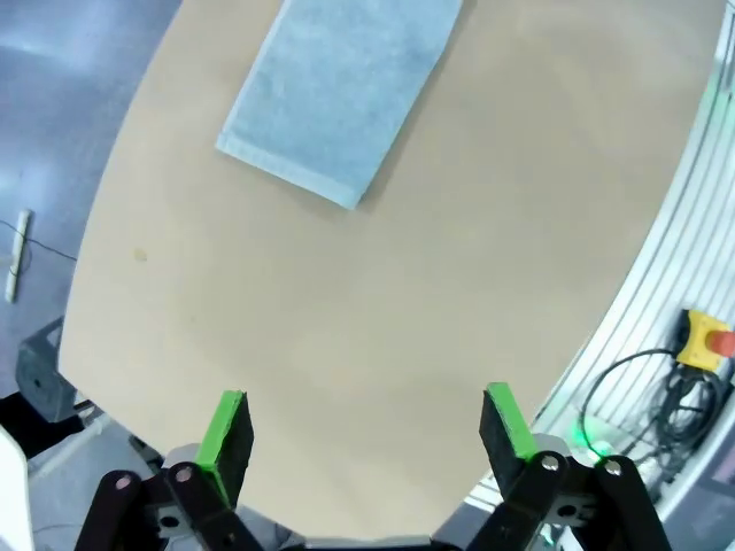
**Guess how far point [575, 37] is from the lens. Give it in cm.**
34.9 cm, roughly.

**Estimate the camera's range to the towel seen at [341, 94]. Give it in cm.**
It's about 39.1 cm away.

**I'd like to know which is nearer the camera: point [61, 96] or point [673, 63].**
Point [673, 63] is the nearer one.

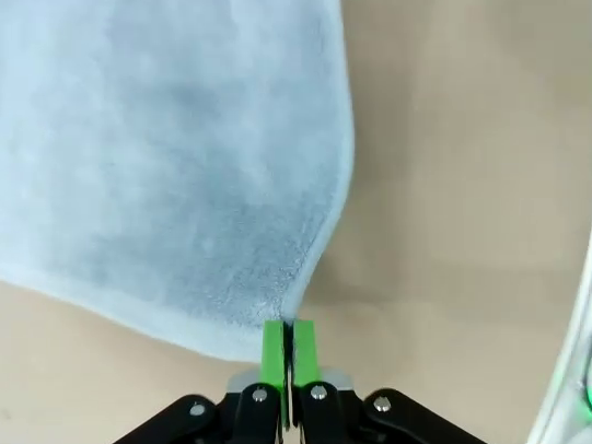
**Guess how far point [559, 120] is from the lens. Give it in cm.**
20.1 cm, roughly.

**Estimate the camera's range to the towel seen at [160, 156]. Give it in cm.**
It's about 21.9 cm away.

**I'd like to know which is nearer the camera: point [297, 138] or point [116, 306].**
Point [297, 138] is the nearer one.

